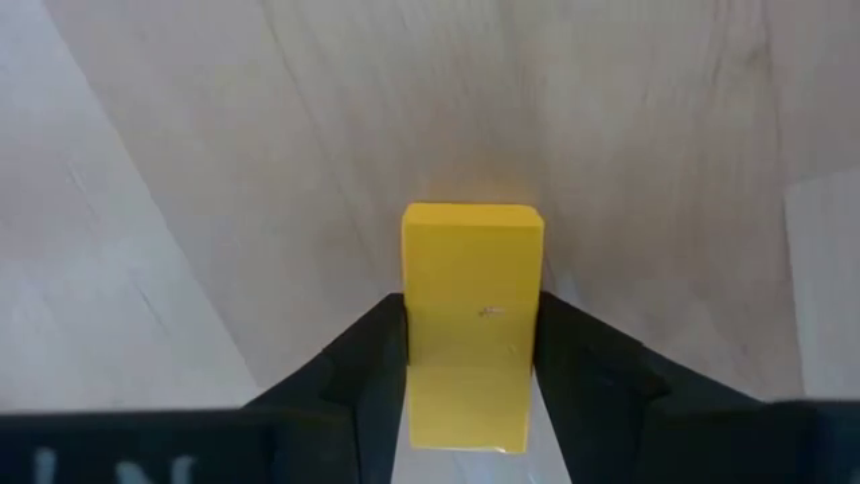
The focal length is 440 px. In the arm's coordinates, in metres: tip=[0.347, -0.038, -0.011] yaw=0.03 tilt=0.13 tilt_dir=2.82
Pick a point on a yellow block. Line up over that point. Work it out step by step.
Yellow block: pixel (473, 316)
Going straight down, the gripper lands at: (470, 316)
Error right in the picture ~ 0.001 m
Error up in the picture ~ 0.007 m
Picture right, in the arm's axes = (cos(yaw), sin(yaw)) = (cos(0.03), sin(0.03)) = (1.000, 0.030)
Picture up, in the arm's axes = (-sin(yaw), cos(yaw)) = (-0.030, 1.000)
Move = error right * picture right + error up * picture up = 0.001 * (1.000, 0.030) + 0.007 * (-0.030, 1.000) = (0.001, 0.007) m
Target = tip + move = (0.347, -0.038) + (0.001, 0.007) = (0.348, -0.031) m
Distance to move = sqrt(0.001**2 + 0.007**2) = 0.007 m
Lined up to begin with (within 0.02 m)? 0.007 < 0.02, so yes
